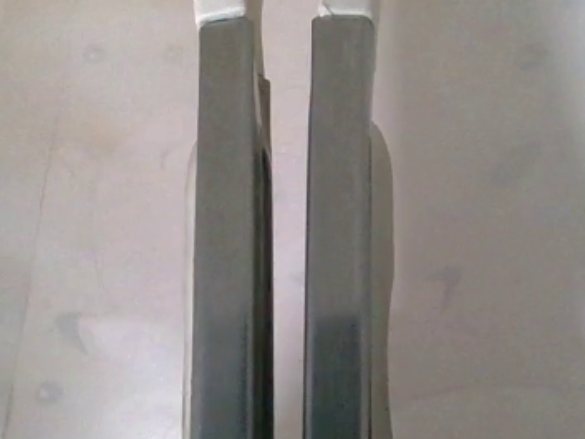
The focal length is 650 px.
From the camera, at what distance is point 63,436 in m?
0.208

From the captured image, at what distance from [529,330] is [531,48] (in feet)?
0.202

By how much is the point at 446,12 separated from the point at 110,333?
132 mm

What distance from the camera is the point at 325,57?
85mm

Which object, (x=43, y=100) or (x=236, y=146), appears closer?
(x=236, y=146)

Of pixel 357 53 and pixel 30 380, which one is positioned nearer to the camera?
pixel 357 53

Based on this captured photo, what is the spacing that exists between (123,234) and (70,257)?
2.4 cm

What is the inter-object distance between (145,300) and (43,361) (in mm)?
49

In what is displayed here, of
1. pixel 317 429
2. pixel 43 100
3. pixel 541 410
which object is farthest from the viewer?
pixel 43 100

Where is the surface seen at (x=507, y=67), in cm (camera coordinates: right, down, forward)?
(4.7, -3.3, 14.7)

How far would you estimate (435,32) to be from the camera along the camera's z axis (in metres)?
0.154

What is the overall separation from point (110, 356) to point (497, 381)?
116 mm

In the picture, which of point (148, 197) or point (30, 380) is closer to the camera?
point (148, 197)

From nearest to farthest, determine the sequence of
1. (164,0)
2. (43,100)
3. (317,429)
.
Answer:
(317,429), (164,0), (43,100)

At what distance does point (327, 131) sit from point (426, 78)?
80mm

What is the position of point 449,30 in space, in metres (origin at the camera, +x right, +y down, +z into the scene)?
(0.036, -0.043, 0.153)

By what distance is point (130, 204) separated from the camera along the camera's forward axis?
19.5 cm

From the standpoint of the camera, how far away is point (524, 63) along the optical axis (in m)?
0.145

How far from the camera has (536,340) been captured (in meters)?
0.143

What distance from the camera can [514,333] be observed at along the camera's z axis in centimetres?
14.5

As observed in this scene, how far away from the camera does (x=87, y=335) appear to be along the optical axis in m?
0.203

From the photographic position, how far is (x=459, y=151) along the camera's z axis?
151 millimetres

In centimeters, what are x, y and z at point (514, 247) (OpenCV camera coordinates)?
(4.9, 0.6, 14.5)
